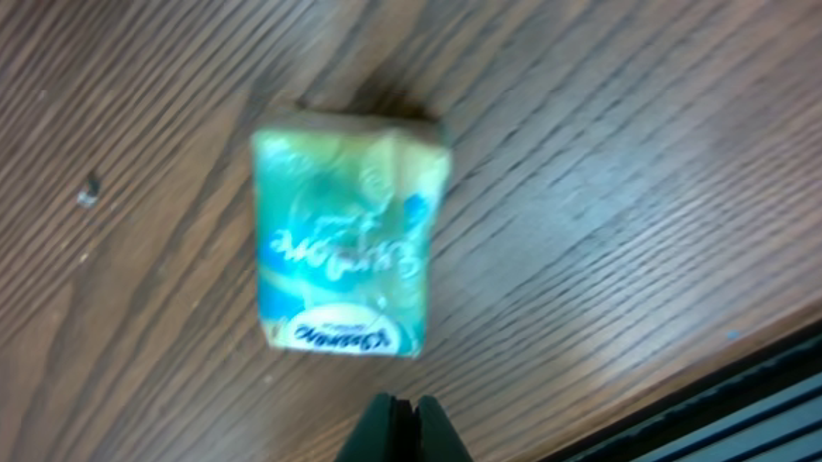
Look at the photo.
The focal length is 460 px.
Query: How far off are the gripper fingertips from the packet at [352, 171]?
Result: approximately 6.0 centimetres
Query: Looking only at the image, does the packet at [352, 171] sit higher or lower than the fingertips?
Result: higher
